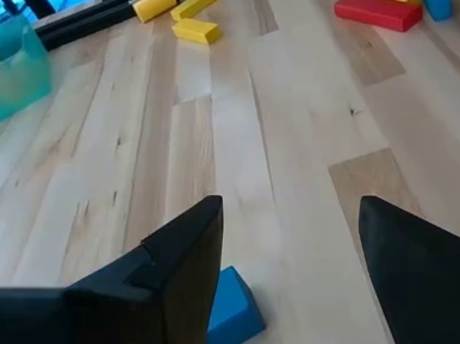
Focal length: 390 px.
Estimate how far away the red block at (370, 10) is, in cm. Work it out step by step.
Real size ≈ 9.0 cm
Endpoints: (335, 4), (420, 20)
Size in the image = √((420 − 335)² + (20 − 4)²) = 86 px
Depth = focal length × real size ÷ size in the image = 390 × 9.0 ÷ 86 = 40.8 cm
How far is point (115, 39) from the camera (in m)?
0.592
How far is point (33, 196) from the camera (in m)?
0.375
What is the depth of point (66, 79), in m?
0.546
